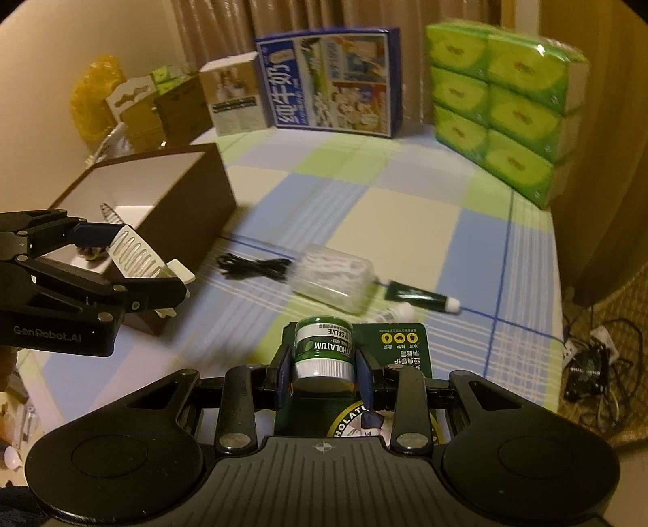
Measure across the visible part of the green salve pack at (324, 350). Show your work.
Actual size ≈ 3.6 cm
Endpoints: (324, 316), (324, 393)
Apparent size = 393 - 316 = 77 px
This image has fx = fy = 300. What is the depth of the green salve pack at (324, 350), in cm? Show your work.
Distance = focal length * actual size / apparent size = 300 * 3.6 / 77 = 14.0 cm
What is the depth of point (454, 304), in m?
0.300
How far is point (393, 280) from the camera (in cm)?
34.3
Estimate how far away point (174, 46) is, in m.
1.419
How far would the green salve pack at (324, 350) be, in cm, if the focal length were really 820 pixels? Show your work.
Distance = focal length * actual size / apparent size = 820 * 3.6 / 77 = 38.3 cm
